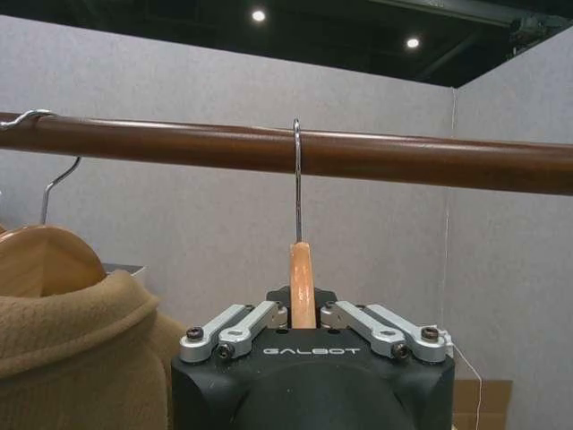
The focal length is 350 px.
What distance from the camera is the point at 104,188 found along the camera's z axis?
87.3cm

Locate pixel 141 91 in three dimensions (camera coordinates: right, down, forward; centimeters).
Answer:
(-35.3, -31.2, 87.1)

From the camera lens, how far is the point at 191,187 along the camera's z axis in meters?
0.904

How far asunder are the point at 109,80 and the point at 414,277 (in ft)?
3.134

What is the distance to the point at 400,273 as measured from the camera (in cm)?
97.7

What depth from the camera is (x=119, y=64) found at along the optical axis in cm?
86.1

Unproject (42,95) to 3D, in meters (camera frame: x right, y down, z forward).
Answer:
(-0.582, -0.294, 0.843)

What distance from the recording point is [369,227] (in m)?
0.954

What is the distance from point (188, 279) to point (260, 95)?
0.516 meters

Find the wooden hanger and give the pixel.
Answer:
[303, 282]

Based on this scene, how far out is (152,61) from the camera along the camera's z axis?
2.861ft

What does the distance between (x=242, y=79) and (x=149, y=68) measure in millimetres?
230

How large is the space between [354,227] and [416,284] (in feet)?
0.817

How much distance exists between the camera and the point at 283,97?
91.3cm

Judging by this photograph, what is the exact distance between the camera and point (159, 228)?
0.901m
